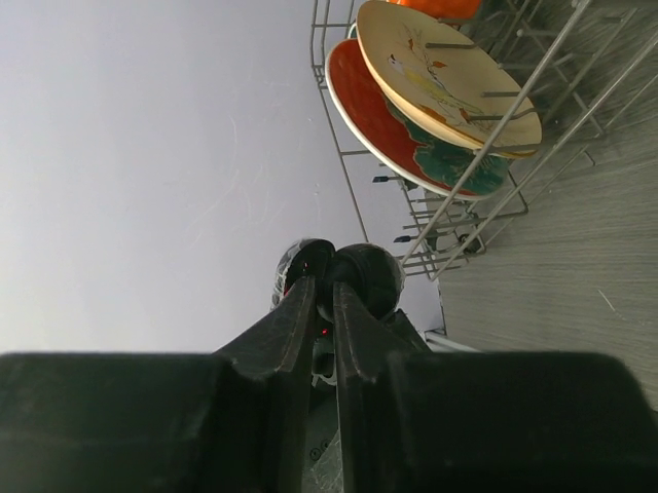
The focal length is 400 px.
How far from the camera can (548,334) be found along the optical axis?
0.471 meters

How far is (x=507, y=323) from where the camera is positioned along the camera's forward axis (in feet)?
1.765

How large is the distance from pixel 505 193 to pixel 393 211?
273 millimetres

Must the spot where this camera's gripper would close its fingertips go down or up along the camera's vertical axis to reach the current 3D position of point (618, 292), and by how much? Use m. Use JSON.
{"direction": "down", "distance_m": 0.026}

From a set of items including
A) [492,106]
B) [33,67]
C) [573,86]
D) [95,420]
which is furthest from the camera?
[33,67]

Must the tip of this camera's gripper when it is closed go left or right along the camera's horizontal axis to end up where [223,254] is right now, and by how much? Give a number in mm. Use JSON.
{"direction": "left", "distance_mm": 175}

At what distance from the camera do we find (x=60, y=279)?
1.987 ft

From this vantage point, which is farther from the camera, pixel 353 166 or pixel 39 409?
pixel 353 166

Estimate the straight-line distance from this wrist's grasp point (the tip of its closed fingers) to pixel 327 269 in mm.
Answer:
11

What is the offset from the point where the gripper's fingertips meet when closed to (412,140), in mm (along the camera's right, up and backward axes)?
(83, 121, -244)

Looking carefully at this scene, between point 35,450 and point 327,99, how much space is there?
28.95 inches

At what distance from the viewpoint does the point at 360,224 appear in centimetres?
72.3

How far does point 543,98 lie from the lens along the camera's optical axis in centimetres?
39.5

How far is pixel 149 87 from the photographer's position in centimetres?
63.9

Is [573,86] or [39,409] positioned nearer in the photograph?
[39,409]

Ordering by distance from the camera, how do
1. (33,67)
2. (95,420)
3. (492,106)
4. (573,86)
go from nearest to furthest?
(95,420), (573,86), (492,106), (33,67)

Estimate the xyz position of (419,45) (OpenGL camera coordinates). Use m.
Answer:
(0.089, 0.199, -0.397)

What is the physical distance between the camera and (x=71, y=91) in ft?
2.001

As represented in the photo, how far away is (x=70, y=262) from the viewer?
2.000 feet

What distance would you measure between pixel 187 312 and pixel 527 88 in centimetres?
58.0

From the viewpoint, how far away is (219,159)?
0.668 metres

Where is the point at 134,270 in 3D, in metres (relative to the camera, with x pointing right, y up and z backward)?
(-0.311, -0.039, -0.634)

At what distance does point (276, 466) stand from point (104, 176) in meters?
0.666

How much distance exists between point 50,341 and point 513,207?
0.682 meters

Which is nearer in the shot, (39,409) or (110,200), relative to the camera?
(39,409)

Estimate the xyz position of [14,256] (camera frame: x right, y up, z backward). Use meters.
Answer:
(-0.468, -0.015, -0.590)

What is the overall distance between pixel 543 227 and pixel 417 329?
14.22 inches
